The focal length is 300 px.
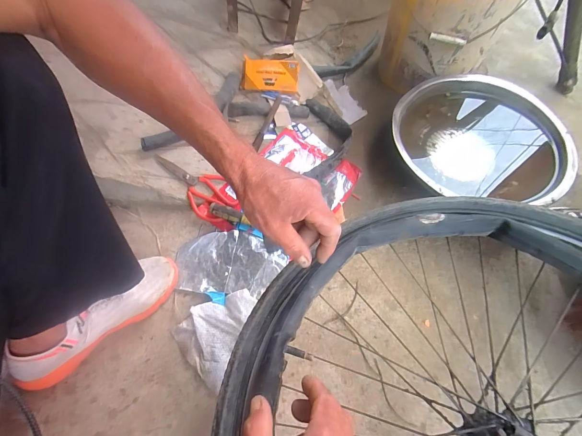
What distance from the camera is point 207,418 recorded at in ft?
1.50

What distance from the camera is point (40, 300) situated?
37.8 cm

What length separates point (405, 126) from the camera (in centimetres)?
71.2

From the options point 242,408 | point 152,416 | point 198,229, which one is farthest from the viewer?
point 198,229

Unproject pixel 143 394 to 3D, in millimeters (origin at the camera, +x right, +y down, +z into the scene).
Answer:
(-238, 285, 480)

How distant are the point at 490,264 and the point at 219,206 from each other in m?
0.57

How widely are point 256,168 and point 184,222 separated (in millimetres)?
388

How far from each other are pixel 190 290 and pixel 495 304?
58.7cm

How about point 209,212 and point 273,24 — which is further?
point 273,24

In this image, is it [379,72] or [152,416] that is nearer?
[152,416]

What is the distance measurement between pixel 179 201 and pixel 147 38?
40.0 centimetres

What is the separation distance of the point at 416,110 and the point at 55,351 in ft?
2.79

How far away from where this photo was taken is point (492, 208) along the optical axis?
39.4 centimetres

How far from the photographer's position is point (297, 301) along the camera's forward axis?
13.81 inches

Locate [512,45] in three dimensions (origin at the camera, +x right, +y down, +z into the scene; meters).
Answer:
(0.748, -0.581, 1.001)

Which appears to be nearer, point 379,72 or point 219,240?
point 219,240

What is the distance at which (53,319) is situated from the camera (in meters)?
0.40

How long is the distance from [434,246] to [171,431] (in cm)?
58.4

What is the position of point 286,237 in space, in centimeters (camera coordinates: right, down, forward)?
(-0.4, 2.1, 30.6)

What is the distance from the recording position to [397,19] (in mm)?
725

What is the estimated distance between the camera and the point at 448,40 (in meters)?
0.70

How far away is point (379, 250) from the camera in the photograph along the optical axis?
2.022ft

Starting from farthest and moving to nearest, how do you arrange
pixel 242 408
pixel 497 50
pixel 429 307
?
pixel 497 50, pixel 429 307, pixel 242 408
